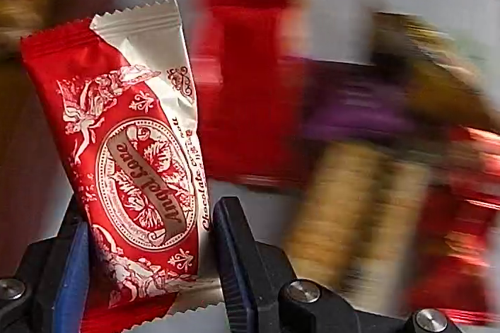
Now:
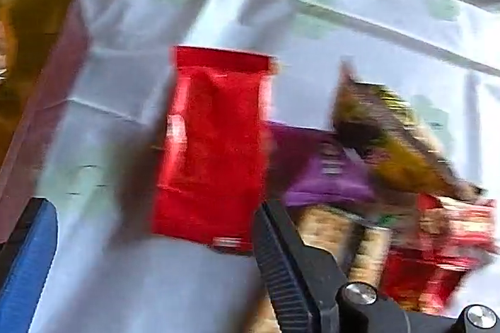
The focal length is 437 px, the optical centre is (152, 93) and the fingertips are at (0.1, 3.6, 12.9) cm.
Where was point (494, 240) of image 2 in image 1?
out of view
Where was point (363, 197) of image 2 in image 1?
[399, 131]
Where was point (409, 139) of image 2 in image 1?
[443, 70]
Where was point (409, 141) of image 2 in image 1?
[444, 72]
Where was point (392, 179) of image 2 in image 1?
[428, 113]
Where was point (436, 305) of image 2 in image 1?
[479, 248]
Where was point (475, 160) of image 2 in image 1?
out of view
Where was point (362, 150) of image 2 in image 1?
[398, 82]
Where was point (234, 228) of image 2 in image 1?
[267, 165]
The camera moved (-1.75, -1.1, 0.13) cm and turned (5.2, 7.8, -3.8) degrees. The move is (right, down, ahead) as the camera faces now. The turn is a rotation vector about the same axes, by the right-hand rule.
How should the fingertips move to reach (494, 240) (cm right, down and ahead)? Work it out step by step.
Match in image 1: out of view, so can't triangulate
Estimated depth ≈ 18.3 cm
Right of the camera ≈ 19.8 cm
Down from the camera ≈ 8.5 cm
Offset = (right, down, depth) - fingertips = (19.8, 8.5, 18.3) - (0.1, 3.6, 12.9) = (19.7, 4.9, 5.4) cm
Between the fingers? no
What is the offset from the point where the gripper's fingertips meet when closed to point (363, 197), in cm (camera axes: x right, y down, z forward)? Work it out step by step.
Match in image 1: (399, 131)
Lens distortion: too large to triangulate
Estimated depth ≈ 21.4 cm
Right of the camera ≈ 11.5 cm
Down from the camera ≈ 5.7 cm
Offset = (right, down, depth) - fingertips = (11.5, 5.7, 21.4) - (0.1, 3.6, 12.9) = (11.4, 2.1, 8.5) cm
Between the fingers? no
